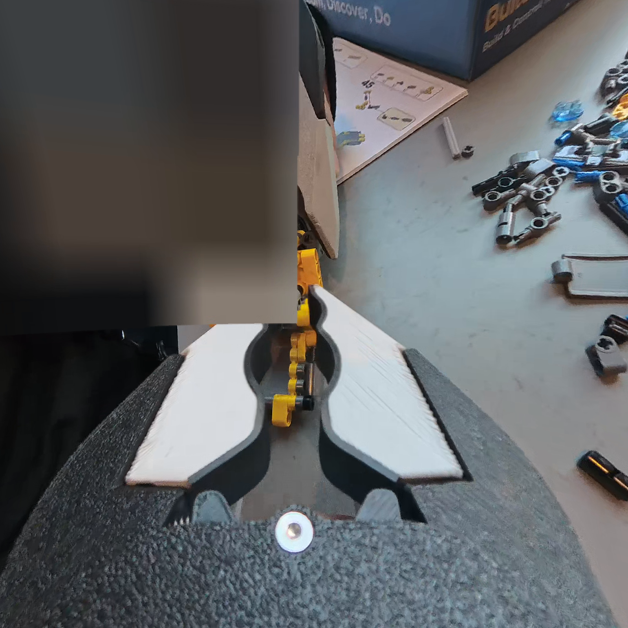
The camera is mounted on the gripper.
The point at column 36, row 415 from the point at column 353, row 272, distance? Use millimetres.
approximately 198 mm
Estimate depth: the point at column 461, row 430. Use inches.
approximately 2.9 in
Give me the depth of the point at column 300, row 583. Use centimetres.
approximately 4.5 cm
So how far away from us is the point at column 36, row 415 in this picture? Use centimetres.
approximately 17.2 cm
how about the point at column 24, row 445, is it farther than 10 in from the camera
no
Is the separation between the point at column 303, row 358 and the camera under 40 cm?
yes
